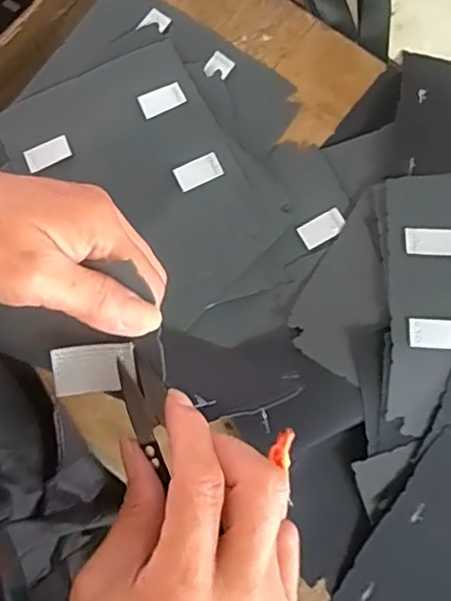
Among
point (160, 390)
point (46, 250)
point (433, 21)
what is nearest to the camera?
point (46, 250)

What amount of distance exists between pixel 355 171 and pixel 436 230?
7.8 centimetres

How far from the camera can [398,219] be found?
457mm

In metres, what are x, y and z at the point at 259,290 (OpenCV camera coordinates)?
(0.026, -0.011, 0.475)

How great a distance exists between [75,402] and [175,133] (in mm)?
226

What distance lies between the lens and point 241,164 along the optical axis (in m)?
0.465

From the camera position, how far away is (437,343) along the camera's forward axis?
0.443 m

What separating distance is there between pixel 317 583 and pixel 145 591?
0.314 m

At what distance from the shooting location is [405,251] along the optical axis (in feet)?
1.485

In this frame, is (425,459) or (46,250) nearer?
(46,250)

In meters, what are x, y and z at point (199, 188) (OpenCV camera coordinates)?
(-0.021, -0.091, 0.460)

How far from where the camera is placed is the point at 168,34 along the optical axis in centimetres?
47.0

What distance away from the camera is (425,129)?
472 mm

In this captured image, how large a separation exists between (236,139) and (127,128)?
0.295ft

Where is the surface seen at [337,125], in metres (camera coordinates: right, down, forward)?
(0.095, -0.149, 0.482)

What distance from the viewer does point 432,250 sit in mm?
450

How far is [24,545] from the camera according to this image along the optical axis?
378 millimetres

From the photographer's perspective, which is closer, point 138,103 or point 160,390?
point 160,390

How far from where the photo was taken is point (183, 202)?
45.9cm

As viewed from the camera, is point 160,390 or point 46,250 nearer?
point 46,250

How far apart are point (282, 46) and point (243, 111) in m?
0.071

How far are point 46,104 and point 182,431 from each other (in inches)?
13.52

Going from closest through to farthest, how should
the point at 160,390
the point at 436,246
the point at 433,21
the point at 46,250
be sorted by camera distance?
1. the point at 46,250
2. the point at 160,390
3. the point at 436,246
4. the point at 433,21
